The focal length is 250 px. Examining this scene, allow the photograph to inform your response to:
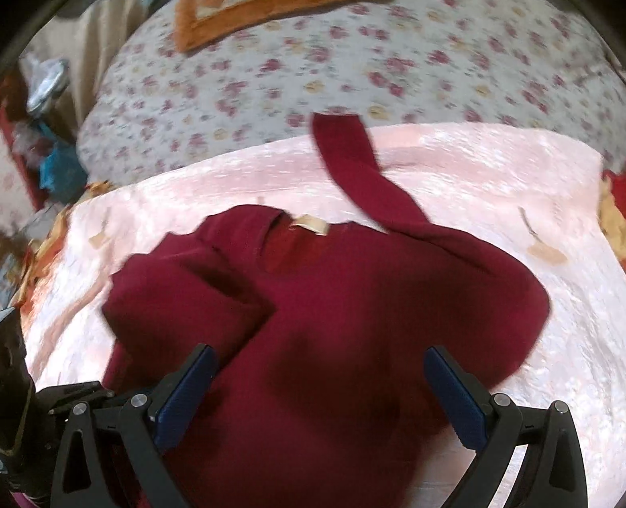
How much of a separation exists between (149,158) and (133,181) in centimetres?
7.8

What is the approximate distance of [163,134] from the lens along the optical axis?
1.347ft

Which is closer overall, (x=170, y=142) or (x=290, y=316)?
(x=290, y=316)

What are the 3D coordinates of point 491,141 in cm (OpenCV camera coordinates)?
(23.2, -15.5, 23.8)

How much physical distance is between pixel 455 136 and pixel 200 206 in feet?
1.315

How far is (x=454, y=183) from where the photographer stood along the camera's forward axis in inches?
10.90

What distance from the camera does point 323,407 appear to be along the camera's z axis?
0.463ft

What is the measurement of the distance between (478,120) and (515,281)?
0.838 feet

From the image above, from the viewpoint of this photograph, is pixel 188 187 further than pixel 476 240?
Yes

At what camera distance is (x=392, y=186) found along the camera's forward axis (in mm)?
257

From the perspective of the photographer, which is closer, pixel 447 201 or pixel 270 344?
pixel 270 344

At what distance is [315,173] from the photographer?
32.8 cm

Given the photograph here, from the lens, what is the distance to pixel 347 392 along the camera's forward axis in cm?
14.5

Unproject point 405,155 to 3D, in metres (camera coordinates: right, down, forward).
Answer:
(0.116, -0.127, 0.281)

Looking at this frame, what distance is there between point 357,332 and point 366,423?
2.65 inches

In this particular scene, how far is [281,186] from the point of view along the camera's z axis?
34.9 centimetres

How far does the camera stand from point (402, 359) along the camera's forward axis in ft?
0.483
